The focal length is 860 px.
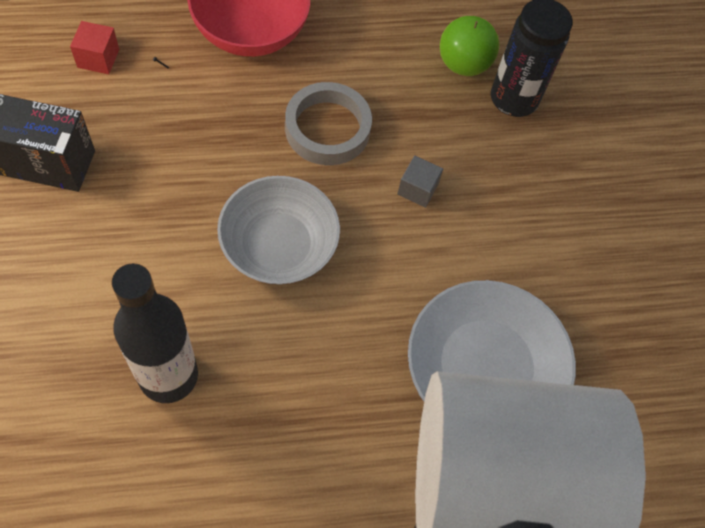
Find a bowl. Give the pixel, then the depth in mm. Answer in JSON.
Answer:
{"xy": [278, 230], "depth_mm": 934}

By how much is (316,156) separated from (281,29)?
19.4cm

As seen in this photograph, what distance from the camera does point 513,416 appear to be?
0.375 metres

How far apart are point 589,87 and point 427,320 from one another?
1.277 ft

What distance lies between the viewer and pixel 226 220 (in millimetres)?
908

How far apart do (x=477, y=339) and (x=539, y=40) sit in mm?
322

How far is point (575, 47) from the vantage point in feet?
3.545

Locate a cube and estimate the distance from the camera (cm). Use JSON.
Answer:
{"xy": [94, 47], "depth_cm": 97.7}

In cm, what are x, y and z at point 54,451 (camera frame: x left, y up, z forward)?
(28.6, -18.0, 81.9)

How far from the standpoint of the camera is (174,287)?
0.901m

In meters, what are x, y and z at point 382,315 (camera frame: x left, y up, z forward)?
(-0.031, -0.055, 0.905)

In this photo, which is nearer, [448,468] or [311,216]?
[448,468]

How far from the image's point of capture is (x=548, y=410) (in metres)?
0.380

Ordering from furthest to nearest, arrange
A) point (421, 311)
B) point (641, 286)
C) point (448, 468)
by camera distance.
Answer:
1. point (641, 286)
2. point (421, 311)
3. point (448, 468)

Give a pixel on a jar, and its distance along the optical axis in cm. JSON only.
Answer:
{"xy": [531, 57], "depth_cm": 92.4}

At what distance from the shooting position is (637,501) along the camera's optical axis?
366 millimetres

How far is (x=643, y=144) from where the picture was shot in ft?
3.359

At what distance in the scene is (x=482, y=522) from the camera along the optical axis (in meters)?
0.368

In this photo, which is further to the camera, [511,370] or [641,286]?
[641,286]

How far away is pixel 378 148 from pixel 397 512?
412 millimetres
